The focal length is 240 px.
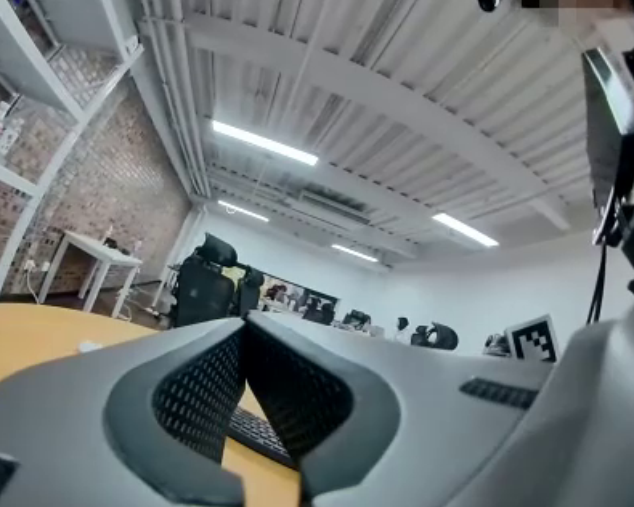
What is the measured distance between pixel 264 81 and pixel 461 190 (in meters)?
2.841

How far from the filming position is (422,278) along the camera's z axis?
5.097 metres

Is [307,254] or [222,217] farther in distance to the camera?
[307,254]

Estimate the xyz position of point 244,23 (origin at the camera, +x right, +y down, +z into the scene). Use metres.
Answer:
(-0.455, -1.827, 1.336)

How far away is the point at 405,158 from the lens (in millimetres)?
2810

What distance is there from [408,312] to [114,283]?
5.227 metres

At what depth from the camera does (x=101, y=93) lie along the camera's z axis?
658 mm

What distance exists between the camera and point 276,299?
425.6 cm

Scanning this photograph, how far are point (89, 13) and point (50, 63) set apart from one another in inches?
22.50

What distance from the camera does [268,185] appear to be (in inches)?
167.32

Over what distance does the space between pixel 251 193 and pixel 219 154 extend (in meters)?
0.938

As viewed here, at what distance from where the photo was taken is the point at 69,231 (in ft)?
4.598

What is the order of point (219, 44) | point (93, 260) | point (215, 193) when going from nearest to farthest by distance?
point (219, 44), point (93, 260), point (215, 193)

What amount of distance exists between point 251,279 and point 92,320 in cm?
143.5

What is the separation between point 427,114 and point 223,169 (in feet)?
11.322

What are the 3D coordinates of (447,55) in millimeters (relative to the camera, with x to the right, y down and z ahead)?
(1110, -1408, 1471)

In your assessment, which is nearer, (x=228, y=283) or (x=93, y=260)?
(x=228, y=283)

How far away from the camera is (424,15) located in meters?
1.196

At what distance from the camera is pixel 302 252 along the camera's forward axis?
4.978m

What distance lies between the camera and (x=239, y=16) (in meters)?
1.258

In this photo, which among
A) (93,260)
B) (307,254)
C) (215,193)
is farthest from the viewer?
(307,254)

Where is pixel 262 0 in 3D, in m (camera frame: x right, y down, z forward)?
(-0.256, -1.788, 1.134)

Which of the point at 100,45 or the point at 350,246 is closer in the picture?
the point at 100,45
